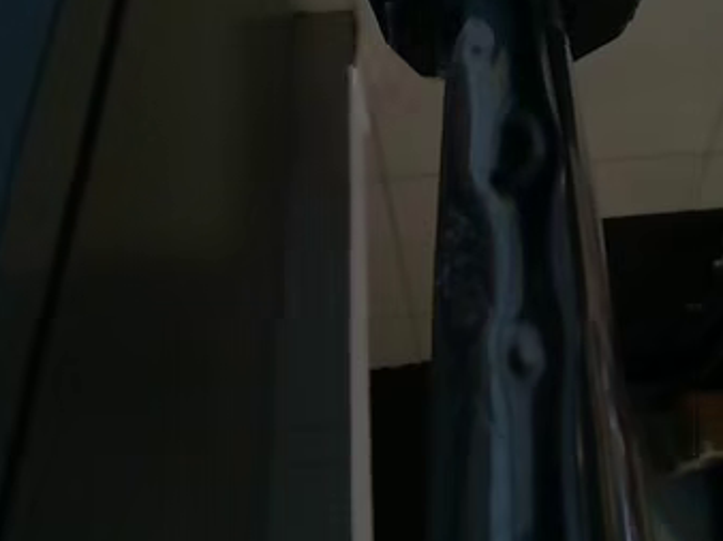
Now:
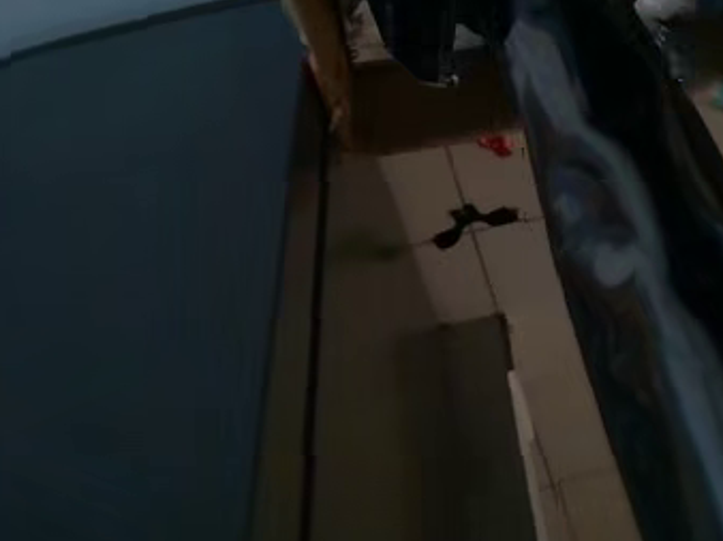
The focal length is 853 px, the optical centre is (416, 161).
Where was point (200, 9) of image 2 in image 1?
out of view
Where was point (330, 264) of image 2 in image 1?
out of view
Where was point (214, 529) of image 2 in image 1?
[4, 85]
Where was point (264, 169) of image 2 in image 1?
out of view
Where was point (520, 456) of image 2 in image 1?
[349, 140]
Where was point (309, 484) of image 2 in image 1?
[111, 80]
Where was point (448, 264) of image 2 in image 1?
out of view
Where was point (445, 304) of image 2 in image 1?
out of view
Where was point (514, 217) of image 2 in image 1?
out of view
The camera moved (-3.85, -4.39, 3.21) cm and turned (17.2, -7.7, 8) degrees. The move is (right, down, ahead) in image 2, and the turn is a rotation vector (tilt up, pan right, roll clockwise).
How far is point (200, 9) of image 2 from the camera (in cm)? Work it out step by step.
Same point in image 1: out of view, so can't triangulate
Depth ≈ 71.7 cm
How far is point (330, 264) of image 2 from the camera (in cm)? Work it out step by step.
Same point in image 1: out of view, so can't triangulate
Depth ≈ 52.1 cm
